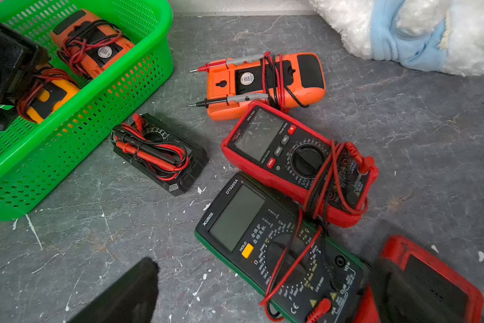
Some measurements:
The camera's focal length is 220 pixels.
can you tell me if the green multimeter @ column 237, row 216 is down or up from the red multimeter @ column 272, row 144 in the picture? down
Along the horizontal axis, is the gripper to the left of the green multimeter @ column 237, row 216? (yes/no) No.
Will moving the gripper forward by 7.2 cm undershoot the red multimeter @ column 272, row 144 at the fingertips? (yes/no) Yes.
